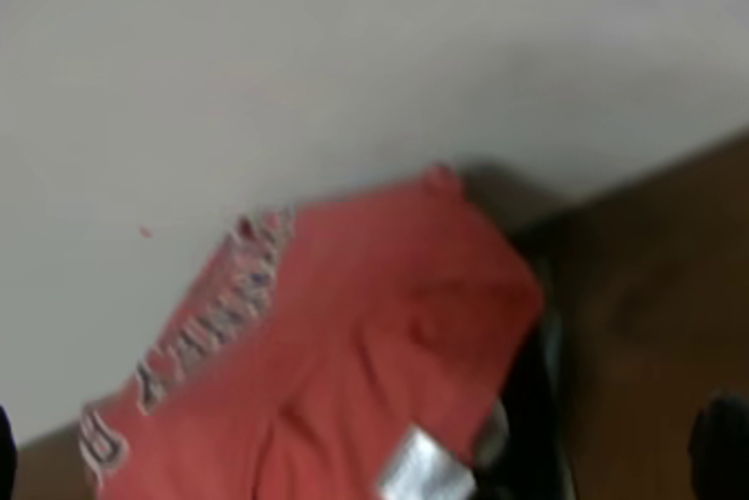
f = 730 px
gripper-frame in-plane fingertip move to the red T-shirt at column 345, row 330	left by 4 millimeters; down by 148 millimeters
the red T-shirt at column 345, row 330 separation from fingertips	257 millimeters
